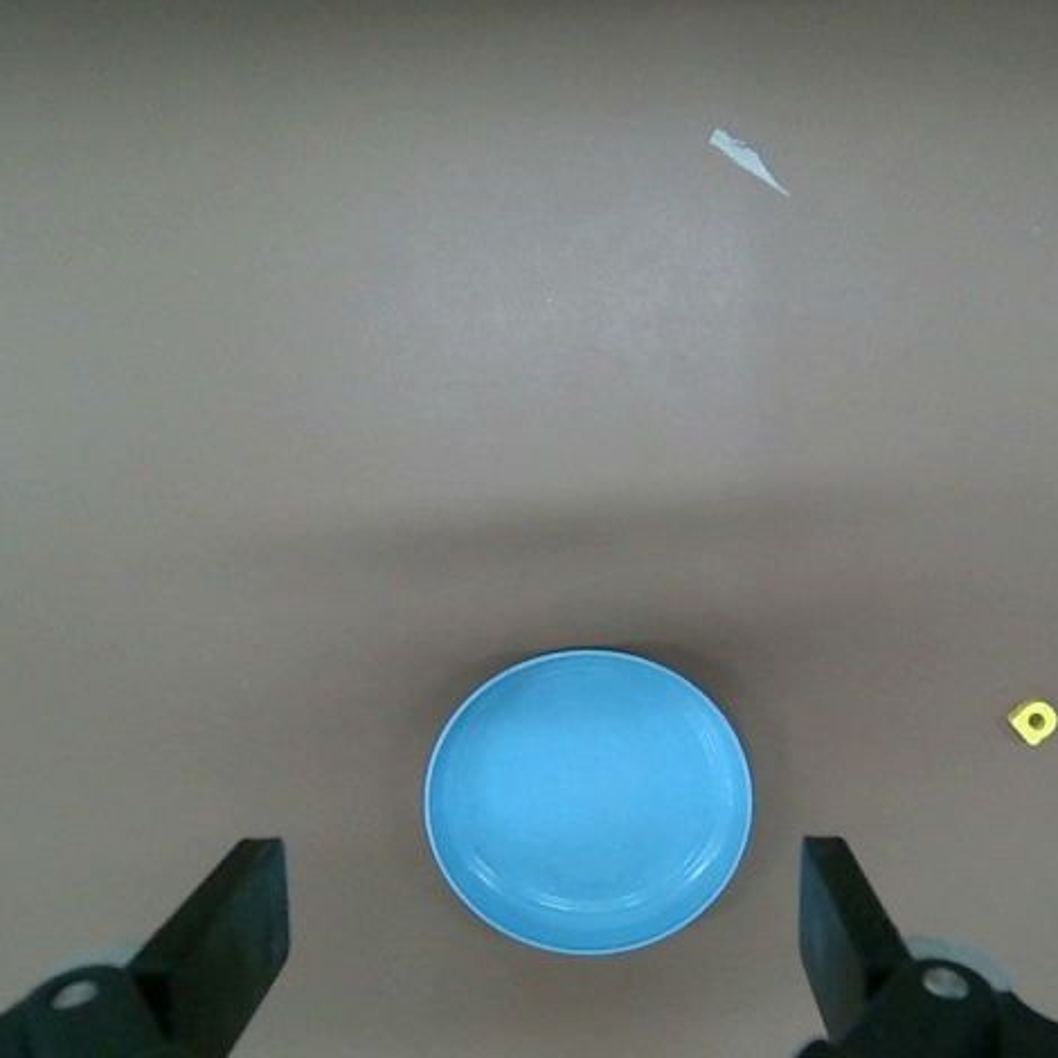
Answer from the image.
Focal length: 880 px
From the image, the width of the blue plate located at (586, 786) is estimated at 20 cm.
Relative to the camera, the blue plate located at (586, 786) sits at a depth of 54 cm.
